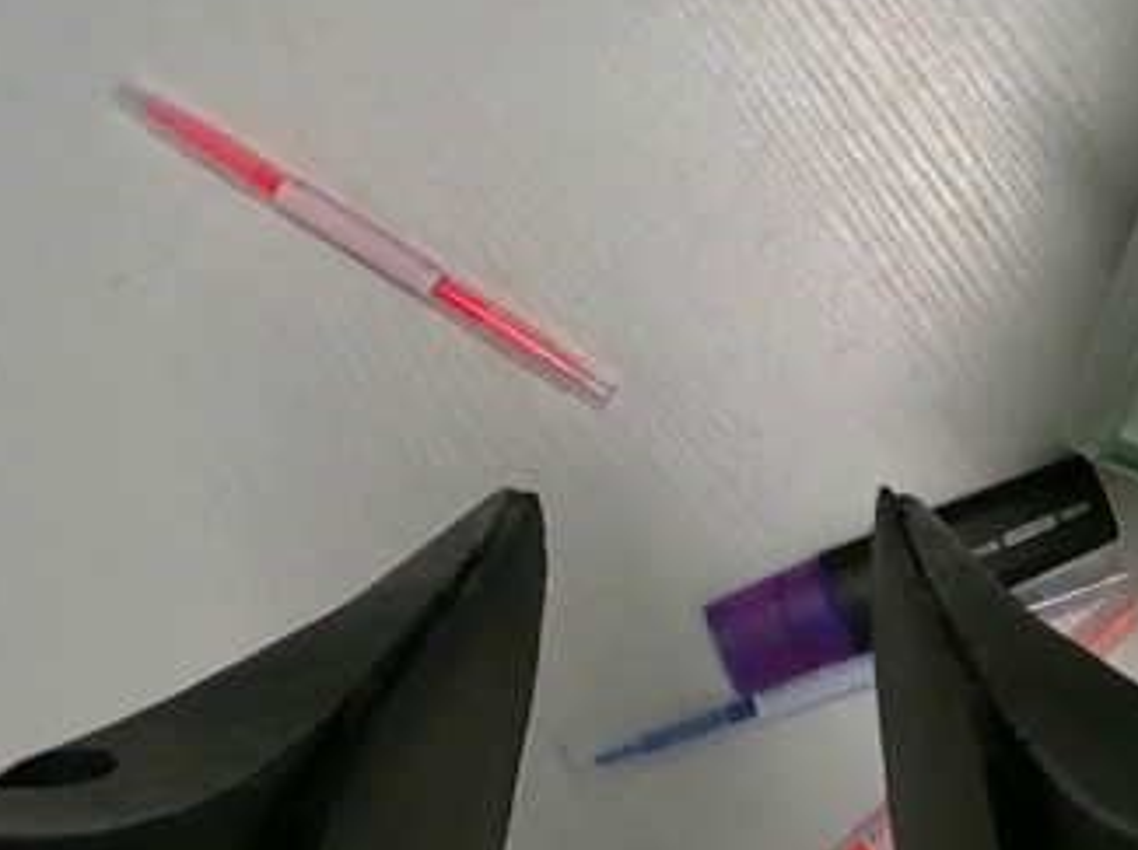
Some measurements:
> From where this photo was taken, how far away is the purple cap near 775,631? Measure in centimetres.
34.6 cm
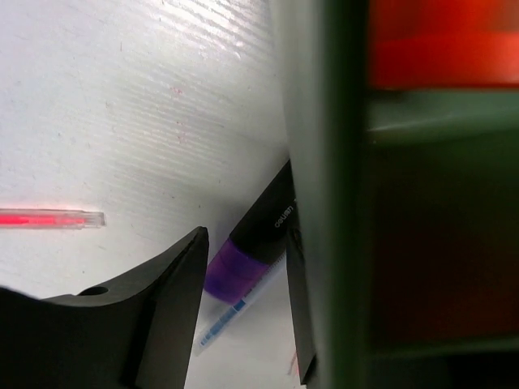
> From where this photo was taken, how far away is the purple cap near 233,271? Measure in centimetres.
16.3 cm
